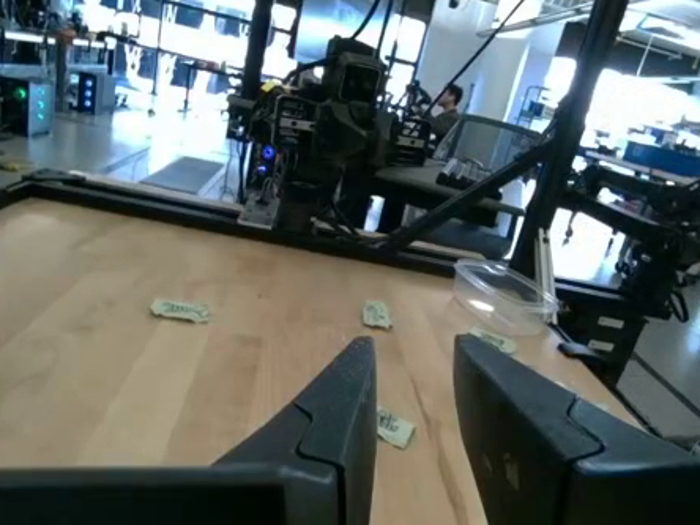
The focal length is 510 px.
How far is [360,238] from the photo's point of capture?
807 mm

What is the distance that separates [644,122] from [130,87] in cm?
502.4

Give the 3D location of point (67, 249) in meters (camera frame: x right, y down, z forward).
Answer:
(-0.319, -0.014, 0.583)

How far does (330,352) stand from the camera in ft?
1.64

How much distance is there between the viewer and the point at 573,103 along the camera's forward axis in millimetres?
742

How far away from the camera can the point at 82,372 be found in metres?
0.39

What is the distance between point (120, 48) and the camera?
5.01m

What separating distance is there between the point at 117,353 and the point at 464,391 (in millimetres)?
391

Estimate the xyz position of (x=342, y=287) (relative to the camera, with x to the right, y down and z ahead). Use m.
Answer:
(-0.008, 0.032, 0.659)

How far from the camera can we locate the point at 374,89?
59.3 cm

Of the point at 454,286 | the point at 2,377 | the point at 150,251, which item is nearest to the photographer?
the point at 2,377

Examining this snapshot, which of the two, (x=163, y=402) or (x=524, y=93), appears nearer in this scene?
(x=163, y=402)

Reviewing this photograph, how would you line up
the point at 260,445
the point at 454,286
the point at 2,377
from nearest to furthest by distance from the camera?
1. the point at 260,445
2. the point at 2,377
3. the point at 454,286

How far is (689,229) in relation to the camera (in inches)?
36.61

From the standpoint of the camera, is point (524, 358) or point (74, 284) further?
point (524, 358)

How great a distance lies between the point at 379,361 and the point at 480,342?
1.348 feet

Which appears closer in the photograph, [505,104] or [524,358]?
[524,358]

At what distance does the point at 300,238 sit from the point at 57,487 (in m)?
0.73

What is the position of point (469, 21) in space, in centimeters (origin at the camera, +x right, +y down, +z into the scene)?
(108.2, -218.7, 457.3)

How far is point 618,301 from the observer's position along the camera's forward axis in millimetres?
840

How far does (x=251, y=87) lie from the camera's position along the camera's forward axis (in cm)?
127.1

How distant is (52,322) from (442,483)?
347mm

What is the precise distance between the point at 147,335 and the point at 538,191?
0.61 m
